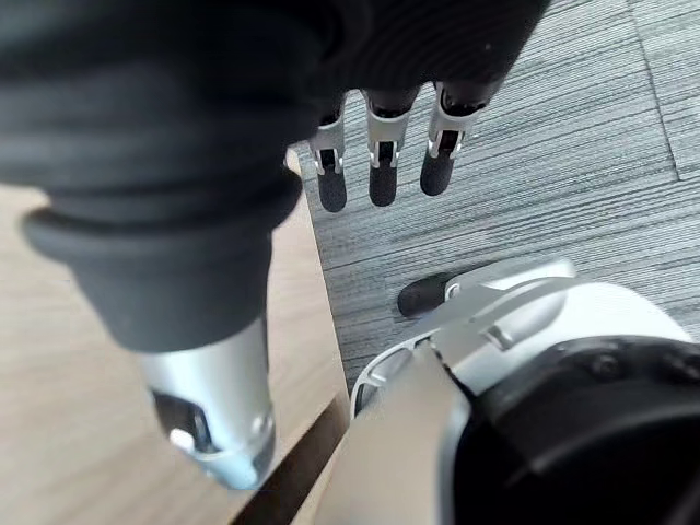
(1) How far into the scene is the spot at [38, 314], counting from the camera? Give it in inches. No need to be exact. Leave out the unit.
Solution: 7
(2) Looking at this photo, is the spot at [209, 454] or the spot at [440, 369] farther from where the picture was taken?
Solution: spot at [440, 369]
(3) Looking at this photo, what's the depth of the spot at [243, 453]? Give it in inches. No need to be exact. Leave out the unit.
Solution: 3
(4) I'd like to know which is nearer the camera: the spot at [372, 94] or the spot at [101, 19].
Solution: spot at [101, 19]
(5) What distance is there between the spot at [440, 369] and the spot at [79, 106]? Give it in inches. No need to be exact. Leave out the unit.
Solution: 4
